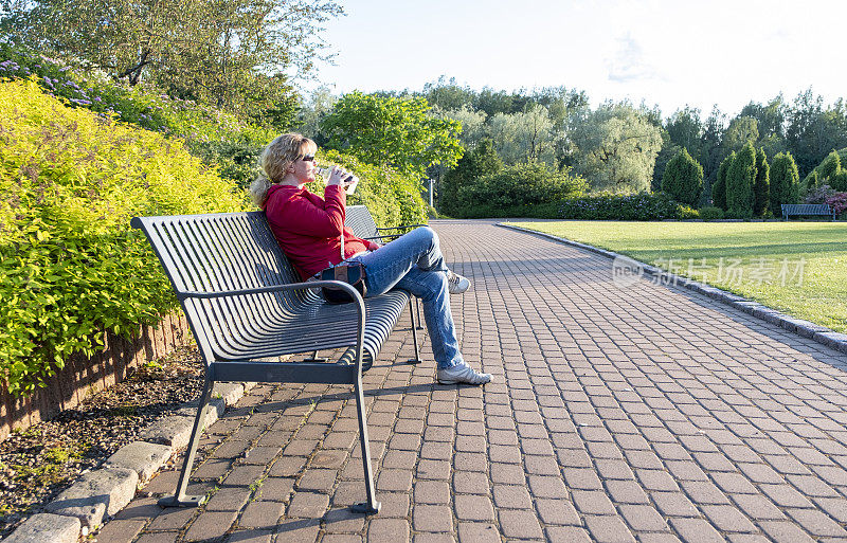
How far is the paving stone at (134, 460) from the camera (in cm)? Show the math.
Edges: (103, 463), (165, 462)
Physical size ≈ 27.8 cm
Size in the image = √((165 − 103)² + (463 − 462)²) = 62 px
Focal length ≈ 600 px
Distance = focal length × physical size / size in the image = 600 × 27.8 / 62 = 269.0 cm
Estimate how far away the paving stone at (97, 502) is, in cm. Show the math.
Edges: (45, 509), (137, 475)
Physical size ≈ 38.6 cm
Size in the image = √((137 − 45)² + (509 − 475)²) = 98 px
Distance = focal length × physical size / size in the image = 600 × 38.6 / 98 = 236.3 cm
